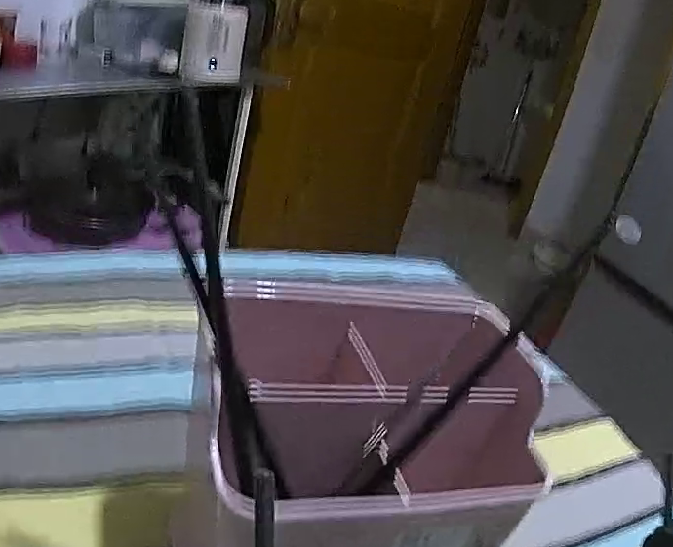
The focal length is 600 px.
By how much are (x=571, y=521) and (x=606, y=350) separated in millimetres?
969

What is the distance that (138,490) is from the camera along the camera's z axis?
11.88 inches

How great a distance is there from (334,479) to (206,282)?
10.7 centimetres

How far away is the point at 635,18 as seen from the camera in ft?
8.22

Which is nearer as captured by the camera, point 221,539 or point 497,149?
point 221,539

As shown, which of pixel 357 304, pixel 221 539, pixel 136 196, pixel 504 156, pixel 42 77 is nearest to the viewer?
pixel 221 539

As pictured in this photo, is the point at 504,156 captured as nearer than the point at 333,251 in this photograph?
No

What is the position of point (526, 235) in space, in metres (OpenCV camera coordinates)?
(1.038, -0.245, 3.208)

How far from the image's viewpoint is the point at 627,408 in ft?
3.95

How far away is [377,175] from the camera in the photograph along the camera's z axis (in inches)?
82.86

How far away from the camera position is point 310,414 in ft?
0.75

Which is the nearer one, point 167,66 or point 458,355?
point 458,355

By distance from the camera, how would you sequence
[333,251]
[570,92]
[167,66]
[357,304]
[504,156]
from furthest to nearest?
[504,156], [570,92], [333,251], [167,66], [357,304]

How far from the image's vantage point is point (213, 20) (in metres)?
1.28

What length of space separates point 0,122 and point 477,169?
10.117 feet

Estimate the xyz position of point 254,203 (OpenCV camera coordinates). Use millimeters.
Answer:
(-234, -208, 1741)

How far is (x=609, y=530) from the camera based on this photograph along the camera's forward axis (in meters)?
0.36

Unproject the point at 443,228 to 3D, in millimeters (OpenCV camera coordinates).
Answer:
(529, -235, 2971)

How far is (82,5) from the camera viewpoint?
1426mm

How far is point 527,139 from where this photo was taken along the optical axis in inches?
154.35

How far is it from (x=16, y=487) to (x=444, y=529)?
22.5cm

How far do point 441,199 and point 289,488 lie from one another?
3.28 metres

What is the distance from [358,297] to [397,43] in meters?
1.75
